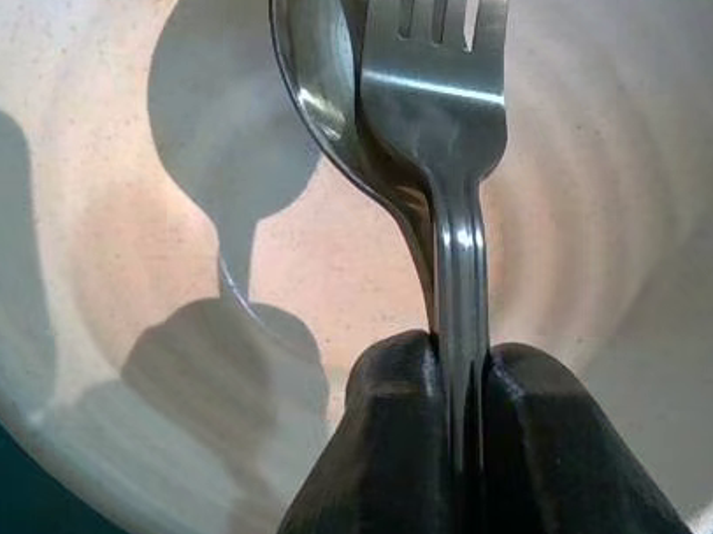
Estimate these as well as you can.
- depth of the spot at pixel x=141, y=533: 8.1 cm.
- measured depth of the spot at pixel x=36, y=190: 11.8 cm.
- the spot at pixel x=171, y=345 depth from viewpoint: 12.8 cm.
